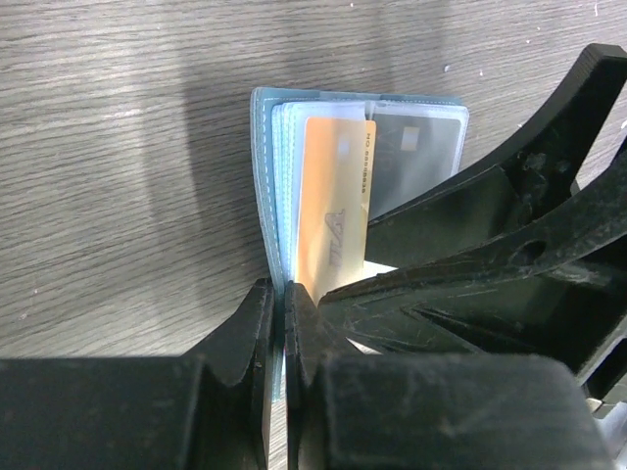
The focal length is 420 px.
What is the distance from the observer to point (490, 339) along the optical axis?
139mm

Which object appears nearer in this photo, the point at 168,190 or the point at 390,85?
the point at 168,190

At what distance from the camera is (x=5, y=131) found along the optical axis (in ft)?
0.375

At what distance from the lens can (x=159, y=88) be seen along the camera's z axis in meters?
0.137

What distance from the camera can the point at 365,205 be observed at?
0.570ft

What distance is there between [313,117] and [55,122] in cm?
7.9

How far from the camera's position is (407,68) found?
0.202 m

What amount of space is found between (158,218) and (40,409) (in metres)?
0.127

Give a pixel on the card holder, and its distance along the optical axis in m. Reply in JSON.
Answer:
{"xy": [261, 166], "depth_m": 0.132}

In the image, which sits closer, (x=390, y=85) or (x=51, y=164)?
(x=51, y=164)

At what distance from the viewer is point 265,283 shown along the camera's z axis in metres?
0.136

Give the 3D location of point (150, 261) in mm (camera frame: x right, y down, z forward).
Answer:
(-60, 10, 152)

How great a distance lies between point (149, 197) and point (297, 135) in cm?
5.7

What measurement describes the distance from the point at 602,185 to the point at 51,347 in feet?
0.562

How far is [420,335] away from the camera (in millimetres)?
149

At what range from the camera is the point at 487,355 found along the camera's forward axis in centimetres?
3.5

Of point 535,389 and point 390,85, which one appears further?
point 390,85

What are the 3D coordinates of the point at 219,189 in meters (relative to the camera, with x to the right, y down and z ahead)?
(-0.036, -0.018, 0.161)
